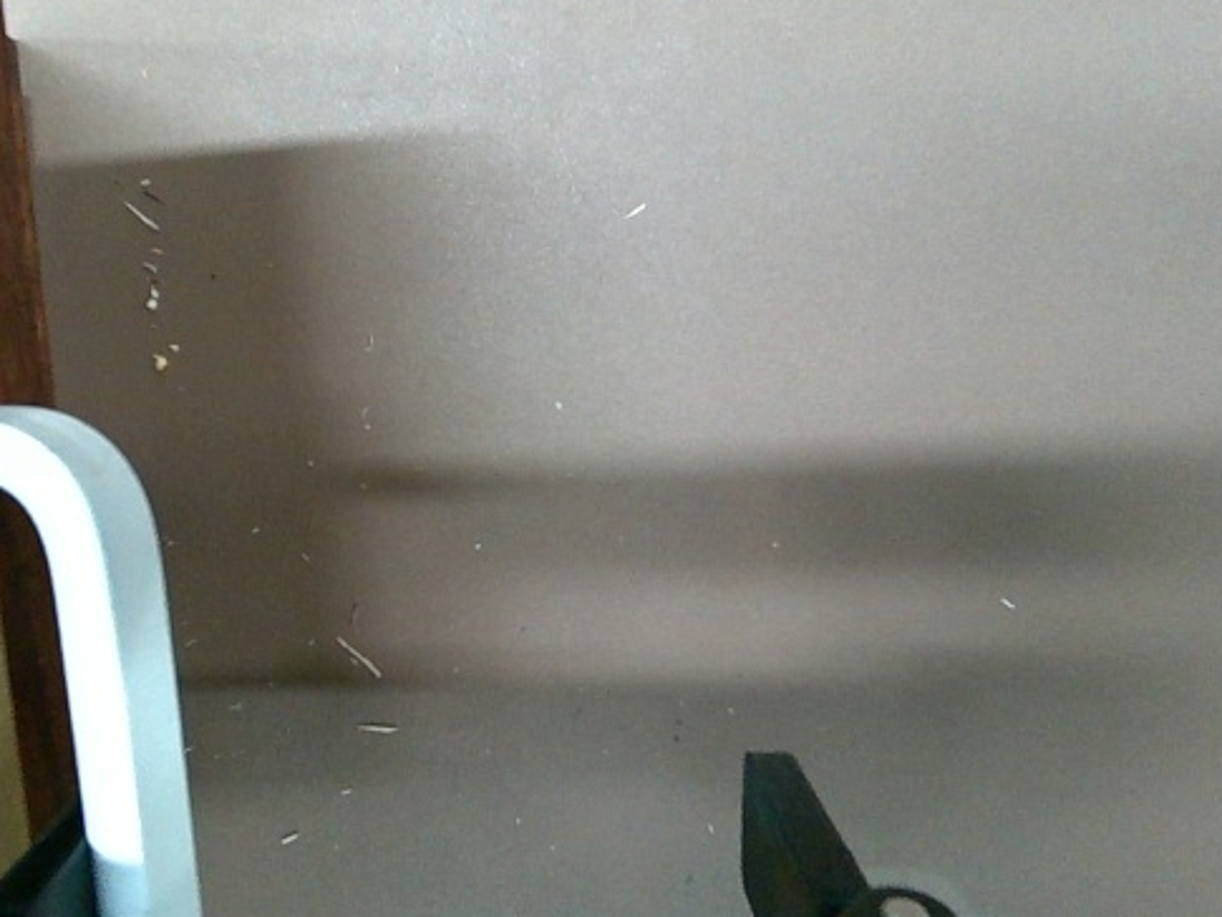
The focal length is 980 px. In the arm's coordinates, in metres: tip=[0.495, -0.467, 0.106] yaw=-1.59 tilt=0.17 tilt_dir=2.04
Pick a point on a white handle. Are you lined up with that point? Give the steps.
White handle: at (79, 492)
Where the gripper would land: (545, 568)
Gap right in the image ≈ -0.033 m
Gap up in the image ≈ 0.061 m
Image right, in the arm's axes = (cos(yaw), sin(yaw)) = (cos(-1.59), sin(-1.59)) = (-0.019, -1.000)
Image up, in the arm's axes = (-sin(yaw), cos(yaw)) = (1.000, -0.019)
Move = gap right · image right + gap up · image up = -0.033 · (-0.019, -1.000) + 0.061 · (1.000, -0.019) = (0.062, 0.032) m
Target = tip + move = (0.495, -0.467) + (0.062, 0.032) = (0.557, -0.435) m
Length of the move = √(0.062² + 0.032²) = 0.070 m
Lined up (within 0.02 m)? 0.070 ≥ 0.02, so no
